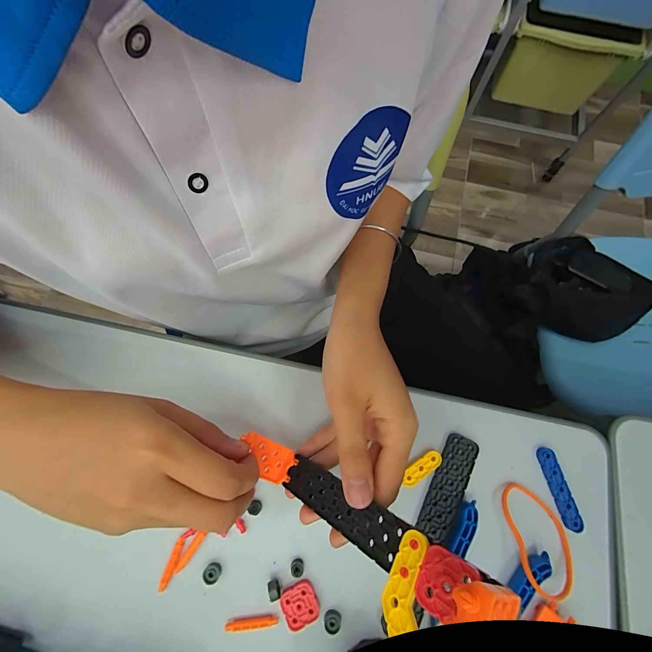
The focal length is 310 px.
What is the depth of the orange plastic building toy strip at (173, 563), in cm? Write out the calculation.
Opposite edges: (182, 535), (159, 592)
True size ≈ 4.7 cm
Size in the image = √((182 - 159)² + (592 - 535)²) = 61 px
Distance = focal length × true size / size in the image = 310 × 4.7 / 61 = 23.9 cm
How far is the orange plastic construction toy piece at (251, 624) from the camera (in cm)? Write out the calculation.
Opposite edges: (224, 627), (279, 620)
True size ≈ 4.0 cm
Size in the image = √((279 - 224)² + (627 - 620)²) = 55 px
Distance = focal length × true size / size in the image = 310 × 4.0 / 55 = 22.5 cm
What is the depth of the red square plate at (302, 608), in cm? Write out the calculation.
Opposite edges: (291, 584), (308, 625)
True size ≈ 3.3 cm
Size in the image = √((308 - 291)² + (625 - 584)²) = 44 px
Distance = focal length × true size / size in the image = 310 × 3.3 / 44 = 23.2 cm
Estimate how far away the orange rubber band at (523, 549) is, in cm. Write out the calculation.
Opposite edges: (514, 483), (556, 604)
True size ≈ 9.8 cm
Size in the image = √((556 - 514)² + (604 - 483)²) = 128 px
Distance = focal length × true size / size in the image = 310 × 9.8 / 128 = 23.7 cm
